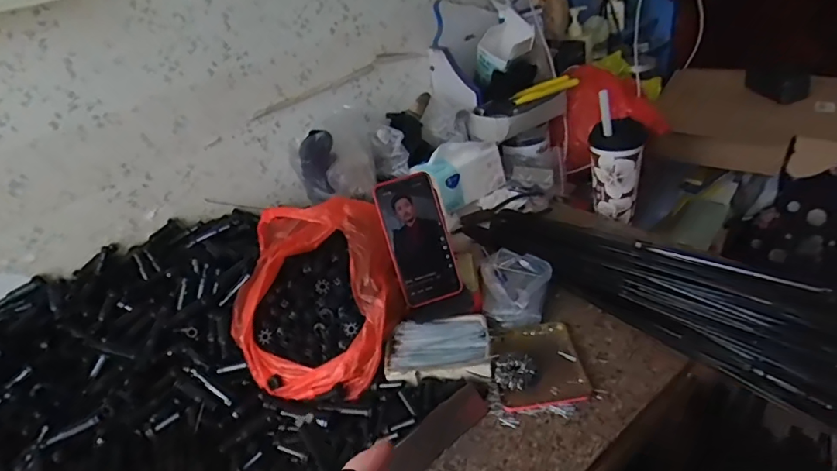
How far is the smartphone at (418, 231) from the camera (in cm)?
64.0
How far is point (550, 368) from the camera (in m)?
0.591
